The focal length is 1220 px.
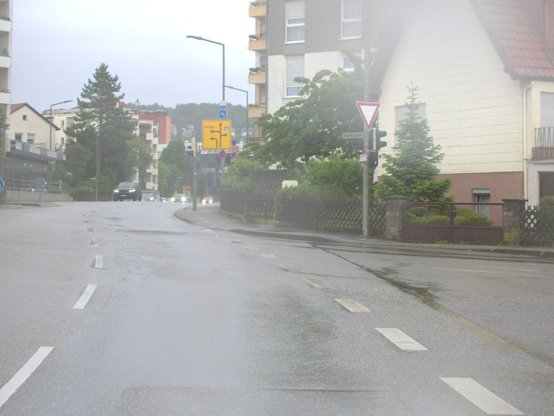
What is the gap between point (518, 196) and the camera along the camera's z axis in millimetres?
33062

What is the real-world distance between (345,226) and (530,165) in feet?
17.2

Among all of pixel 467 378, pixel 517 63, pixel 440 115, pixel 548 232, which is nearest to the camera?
pixel 467 378

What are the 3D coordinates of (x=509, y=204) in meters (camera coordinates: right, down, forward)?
(5.57, -0.09, 29.11)

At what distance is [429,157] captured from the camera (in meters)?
32.1

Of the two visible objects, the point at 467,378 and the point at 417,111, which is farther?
the point at 417,111

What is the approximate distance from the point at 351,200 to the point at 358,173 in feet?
11.7

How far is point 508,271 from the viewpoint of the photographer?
20.4 meters

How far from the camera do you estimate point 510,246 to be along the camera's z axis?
1087 inches

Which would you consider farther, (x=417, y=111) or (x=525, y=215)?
(x=417, y=111)

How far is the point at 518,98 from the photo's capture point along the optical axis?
108 ft

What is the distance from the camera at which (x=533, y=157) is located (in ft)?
107

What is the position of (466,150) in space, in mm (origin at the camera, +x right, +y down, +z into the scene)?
(5502, -1660, 35244)

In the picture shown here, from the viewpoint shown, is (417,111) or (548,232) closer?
(548,232)

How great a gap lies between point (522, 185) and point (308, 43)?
3282cm

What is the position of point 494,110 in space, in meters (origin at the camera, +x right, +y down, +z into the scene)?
(6.09, -2.70, 33.98)

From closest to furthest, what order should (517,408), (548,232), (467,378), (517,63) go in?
(517,408), (467,378), (548,232), (517,63)

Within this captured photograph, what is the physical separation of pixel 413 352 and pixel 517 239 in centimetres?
1845

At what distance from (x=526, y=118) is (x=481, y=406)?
25.1 meters

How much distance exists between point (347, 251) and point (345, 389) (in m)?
16.8

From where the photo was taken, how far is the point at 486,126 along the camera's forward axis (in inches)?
1353

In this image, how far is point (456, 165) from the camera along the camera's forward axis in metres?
35.6

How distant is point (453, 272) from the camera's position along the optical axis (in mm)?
20550
